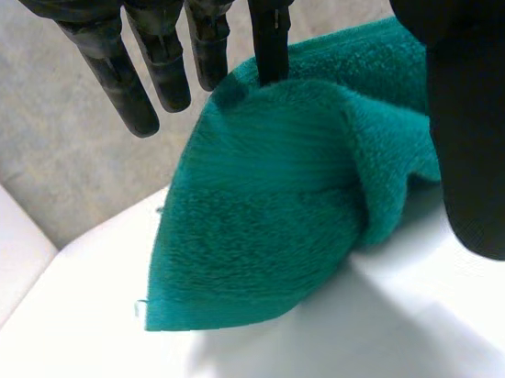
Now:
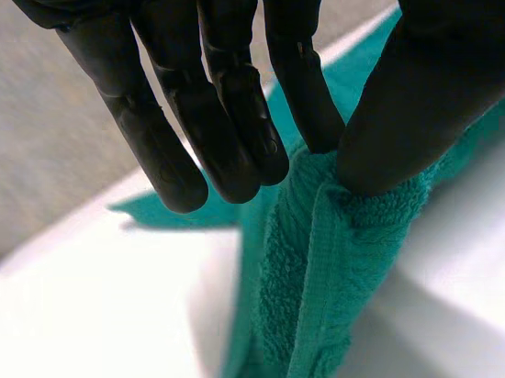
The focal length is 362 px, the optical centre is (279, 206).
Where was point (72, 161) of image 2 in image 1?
[131, 161]
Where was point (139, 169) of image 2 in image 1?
hidden
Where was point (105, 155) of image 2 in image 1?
[160, 157]
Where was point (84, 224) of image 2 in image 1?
[135, 219]
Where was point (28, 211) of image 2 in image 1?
[91, 202]
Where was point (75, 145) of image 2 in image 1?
[136, 146]
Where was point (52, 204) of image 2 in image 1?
[111, 197]
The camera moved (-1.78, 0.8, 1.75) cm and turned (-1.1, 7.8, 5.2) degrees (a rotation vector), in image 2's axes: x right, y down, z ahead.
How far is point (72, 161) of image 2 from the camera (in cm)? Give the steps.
In image 1: (131, 161)
Lens distortion: small
With the camera's turn undone = (131, 161) rotated by (1.1, -7.8, -5.2) degrees = (65, 167)
Disparity in x = 65 − 72 = -7 px, too small to triangulate
Depth ≈ 56.4 cm
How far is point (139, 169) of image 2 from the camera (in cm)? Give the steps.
In image 1: hidden, so can't triangulate
Depth ≈ 60.1 cm
